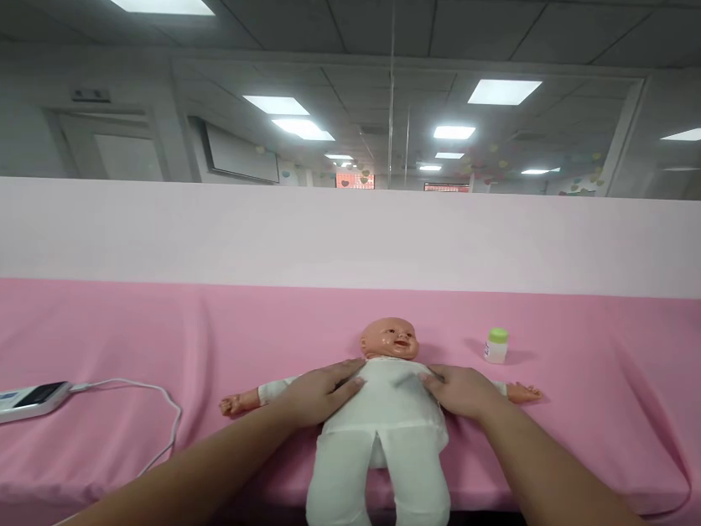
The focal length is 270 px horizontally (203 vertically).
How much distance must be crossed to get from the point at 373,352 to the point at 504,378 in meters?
0.262

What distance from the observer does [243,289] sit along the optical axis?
1.087m

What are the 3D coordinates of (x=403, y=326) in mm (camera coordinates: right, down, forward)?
(107, 169, 519)

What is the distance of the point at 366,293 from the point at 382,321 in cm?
56.5

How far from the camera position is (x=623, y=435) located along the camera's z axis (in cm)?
30.7

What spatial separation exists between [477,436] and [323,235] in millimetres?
905

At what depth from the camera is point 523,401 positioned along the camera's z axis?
1.267 ft

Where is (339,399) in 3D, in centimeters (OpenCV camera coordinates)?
(-1.5, 26.6, 39.2)

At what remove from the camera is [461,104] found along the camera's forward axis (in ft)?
8.401

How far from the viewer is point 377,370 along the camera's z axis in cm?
44.7

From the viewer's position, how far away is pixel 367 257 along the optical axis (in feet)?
3.608

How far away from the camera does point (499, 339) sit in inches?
19.62

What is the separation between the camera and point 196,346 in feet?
2.270

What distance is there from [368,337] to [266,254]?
0.716 metres

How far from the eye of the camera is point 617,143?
1962mm

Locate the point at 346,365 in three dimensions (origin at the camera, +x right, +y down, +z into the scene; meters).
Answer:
(-0.004, 0.237, 0.467)

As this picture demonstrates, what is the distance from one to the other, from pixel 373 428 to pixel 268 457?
0.425ft
